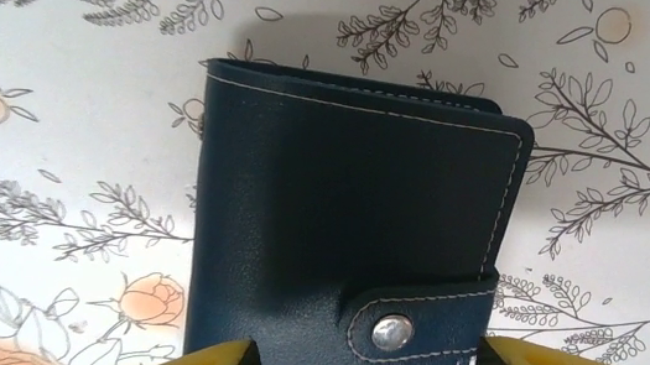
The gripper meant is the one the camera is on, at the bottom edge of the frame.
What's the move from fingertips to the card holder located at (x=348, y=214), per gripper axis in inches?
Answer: 0.2 to the left, 0.8 up, 0.9 forward
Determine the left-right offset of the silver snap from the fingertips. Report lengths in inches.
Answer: 0.2 to the right
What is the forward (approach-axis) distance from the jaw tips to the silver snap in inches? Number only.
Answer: 0.6
